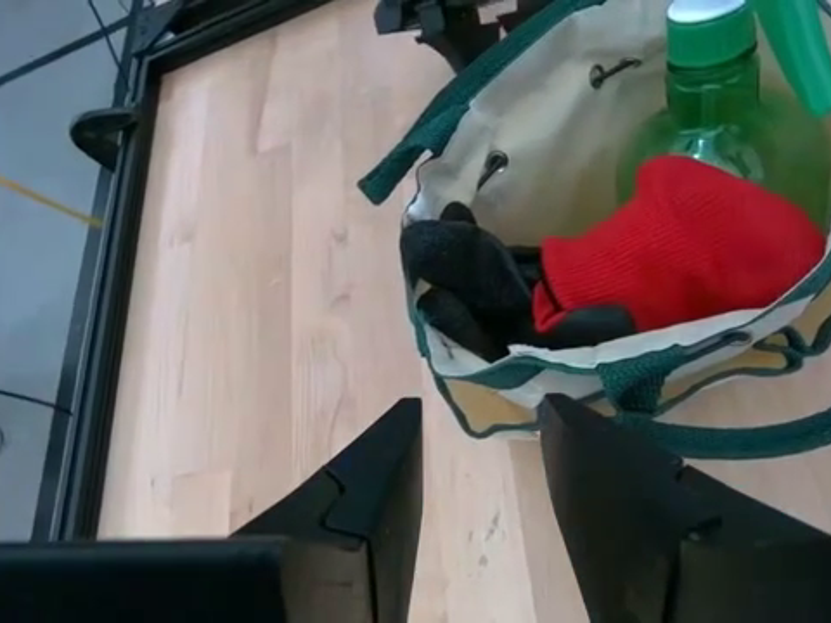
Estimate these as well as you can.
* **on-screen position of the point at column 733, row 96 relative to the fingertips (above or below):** above
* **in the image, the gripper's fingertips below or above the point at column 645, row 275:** below
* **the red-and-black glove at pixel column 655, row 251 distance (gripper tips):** 4.7 inches
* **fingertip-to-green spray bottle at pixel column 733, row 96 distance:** 7.1 inches
